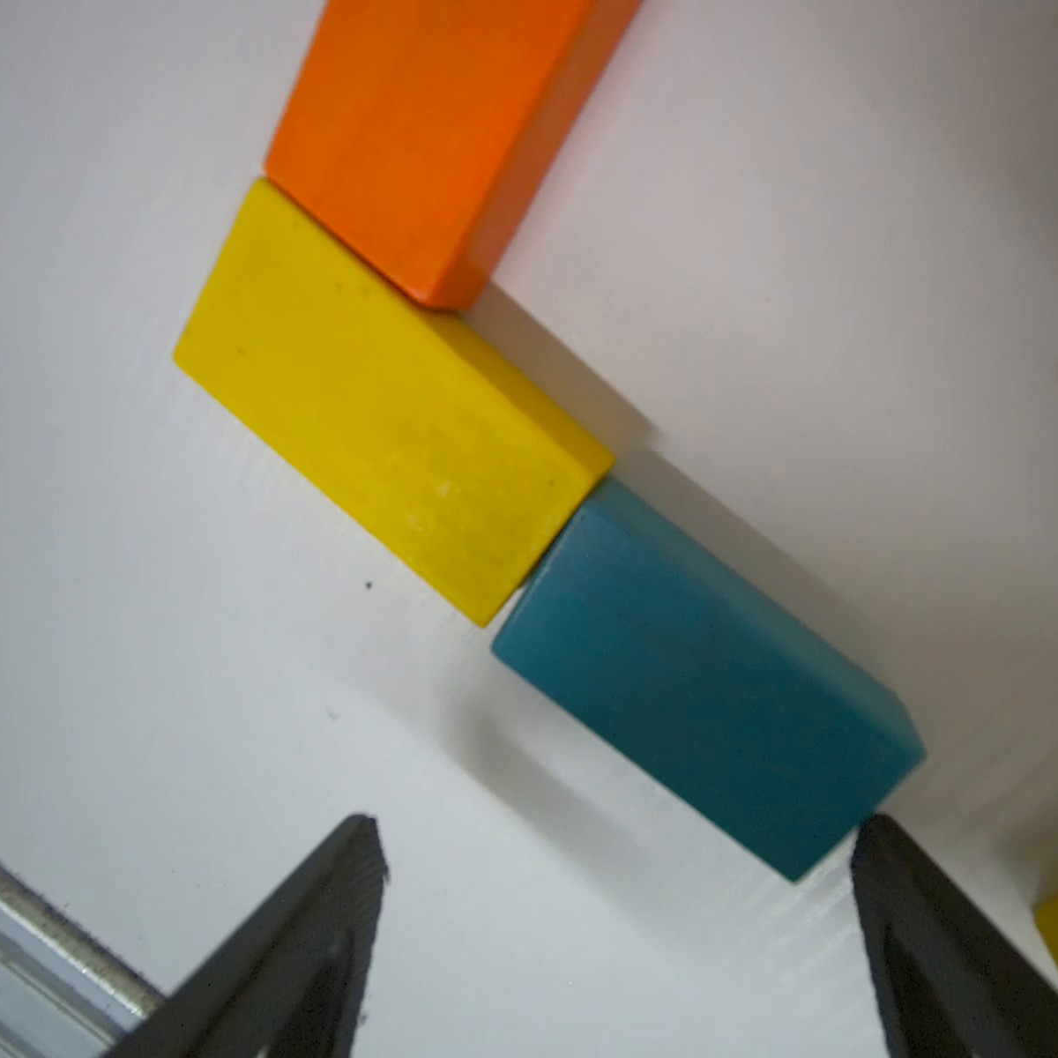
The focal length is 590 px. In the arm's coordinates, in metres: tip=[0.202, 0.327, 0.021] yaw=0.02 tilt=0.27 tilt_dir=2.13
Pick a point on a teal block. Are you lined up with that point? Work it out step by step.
Teal block: at (698, 676)
Where the gripper would land: (617, 803)
Gap right in the image ≈ 0.013 m
Gap up in the image ≈ 0.032 m
Image right, in the arm's axes = (cos(yaw), sin(yaw)) = (cos(0.02), sin(0.02)) = (1.000, 0.020)
Image up, in the arm's axes = (-sin(yaw), cos(yaw)) = (-0.020, 1.000)
Move = gap right × image right + gap up × image up = 0.013 × (1.000, 0.020) + 0.032 × (-0.020, 1.000) = (0.012, 0.032) m
Target = tip + move = (0.202, 0.327) + (0.012, 0.032) = (0.214, 0.359) m
Length of the move = √(0.012² + 0.032²) = 0.034 m
Lined up (within 0.02 m)? 0.034 ≥ 0.02, so no
